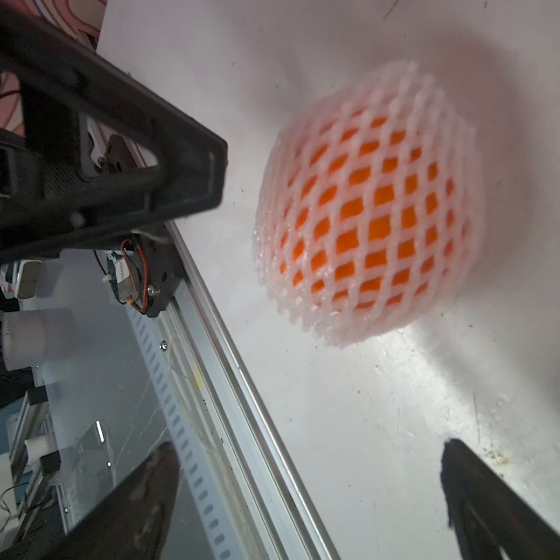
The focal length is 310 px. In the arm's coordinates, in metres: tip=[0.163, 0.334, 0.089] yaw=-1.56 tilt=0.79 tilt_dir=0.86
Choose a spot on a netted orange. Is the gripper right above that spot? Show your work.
Netted orange: pixel (369, 208)
Where the gripper would land: (409, 391)
Offset right in the picture ~ 0.014 m (measured in the arm's xy plane; from this camera angle, the point appears left of the landing spot)
Offset up in the picture ~ 0.071 m
Picture right, in the arm's axes = (cos(yaw), sin(yaw)) = (cos(-1.56), sin(-1.56)) = (0.011, -1.000)
Picture up, in the arm's axes = (-sin(yaw), cos(yaw)) = (1.000, 0.011)
Move = offset right * picture right + offset up * picture up = 0.014 * (0.011, -1.000) + 0.071 * (1.000, 0.011) = (0.071, -0.013) m
New position = tip + move = (0.163, 0.334) + (0.071, -0.013) = (0.234, 0.321) m
Length of the move = sqrt(0.071**2 + (-0.013)**2) = 0.072 m
Lined up (within 0.02 m)? 0.072 >= 0.02, so no
